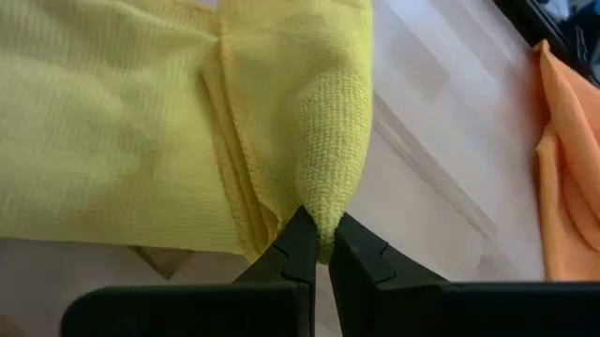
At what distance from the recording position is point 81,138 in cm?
10.7

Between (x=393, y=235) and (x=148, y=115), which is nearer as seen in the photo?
(x=148, y=115)

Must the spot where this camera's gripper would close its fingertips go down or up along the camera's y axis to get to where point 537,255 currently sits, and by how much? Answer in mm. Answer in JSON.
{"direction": "down", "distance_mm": 41}

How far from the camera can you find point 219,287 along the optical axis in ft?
0.114

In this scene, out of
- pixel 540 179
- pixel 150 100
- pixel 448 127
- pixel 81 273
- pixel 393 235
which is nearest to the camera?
pixel 81 273

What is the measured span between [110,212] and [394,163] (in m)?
0.139

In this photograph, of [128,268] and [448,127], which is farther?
[448,127]

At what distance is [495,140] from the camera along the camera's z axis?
0.736 feet

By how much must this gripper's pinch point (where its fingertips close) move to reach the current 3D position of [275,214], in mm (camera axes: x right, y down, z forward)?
(-19, -1, 5)

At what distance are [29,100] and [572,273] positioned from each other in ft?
1.022

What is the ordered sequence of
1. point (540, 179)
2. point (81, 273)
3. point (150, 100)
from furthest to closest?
1. point (540, 179)
2. point (150, 100)
3. point (81, 273)

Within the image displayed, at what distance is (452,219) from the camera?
0.179 m

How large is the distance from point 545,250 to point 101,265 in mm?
261

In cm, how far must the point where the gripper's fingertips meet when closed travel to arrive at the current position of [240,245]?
3.6

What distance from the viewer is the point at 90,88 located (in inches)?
4.45

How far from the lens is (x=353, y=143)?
0.103 m

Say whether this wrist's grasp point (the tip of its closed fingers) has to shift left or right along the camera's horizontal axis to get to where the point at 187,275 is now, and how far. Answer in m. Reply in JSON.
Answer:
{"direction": "left", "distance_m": 0.051}

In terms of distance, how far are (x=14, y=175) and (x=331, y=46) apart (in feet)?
0.369

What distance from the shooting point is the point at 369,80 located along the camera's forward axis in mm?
115

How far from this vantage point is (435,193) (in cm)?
18.0

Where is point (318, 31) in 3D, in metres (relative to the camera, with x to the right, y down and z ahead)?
(0.007, -0.051, 0.114)

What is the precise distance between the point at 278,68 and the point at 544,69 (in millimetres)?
282

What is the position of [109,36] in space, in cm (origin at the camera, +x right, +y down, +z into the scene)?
(-7.5, -5.2, 12.0)

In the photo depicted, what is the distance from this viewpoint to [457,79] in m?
0.227

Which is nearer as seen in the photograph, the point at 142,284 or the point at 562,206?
the point at 142,284

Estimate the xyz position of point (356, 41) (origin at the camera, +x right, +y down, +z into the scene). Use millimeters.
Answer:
(22, -48, 115)

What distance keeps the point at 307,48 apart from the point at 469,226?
14.6cm
